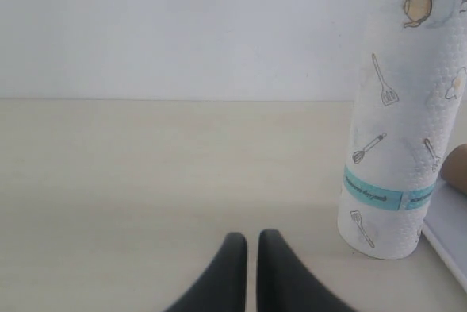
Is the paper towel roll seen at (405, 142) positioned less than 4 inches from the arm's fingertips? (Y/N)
N
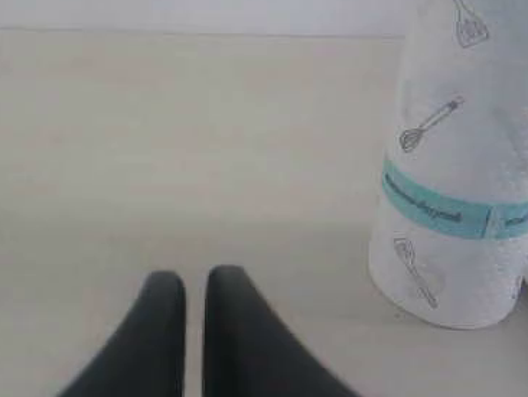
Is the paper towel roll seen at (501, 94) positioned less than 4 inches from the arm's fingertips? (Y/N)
N
